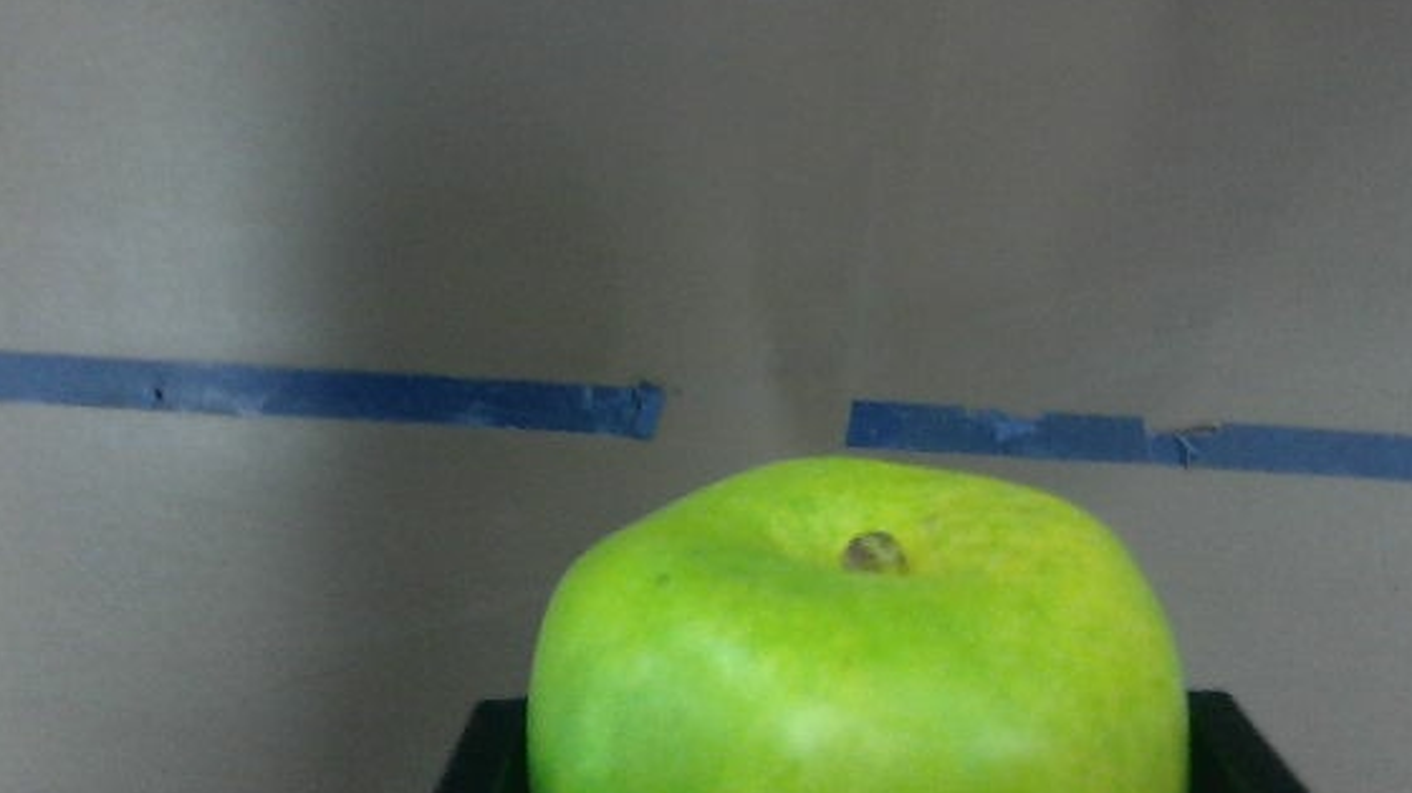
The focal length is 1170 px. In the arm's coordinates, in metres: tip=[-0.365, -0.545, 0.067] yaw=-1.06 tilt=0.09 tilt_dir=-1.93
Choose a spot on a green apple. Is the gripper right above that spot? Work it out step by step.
Green apple: at (839, 685)
Going straight down, the gripper lands at: (845, 732)
Error right in the picture ≈ -0.004 m
Error up in the picture ≈ 0.020 m
Picture right, in the arm's axes = (cos(yaw), sin(yaw)) = (cos(-1.06), sin(-1.06)) = (0.489, -0.872)
Picture up, in the arm's axes = (-sin(yaw), cos(yaw)) = (0.872, 0.489)
Move = error right · picture right + error up · picture up = -0.004 · (0.489, -0.872) + 0.020 · (0.872, 0.489) = (0.015, 0.013) m
Target = tip + move = (-0.365, -0.545) + (0.015, 0.013) = (-0.350, -0.532) m
Length of the move = √(0.015² + 0.013²) = 0.01985 m
Lined up (within 0.02 m)? 0.01985 < 0.02, so yes
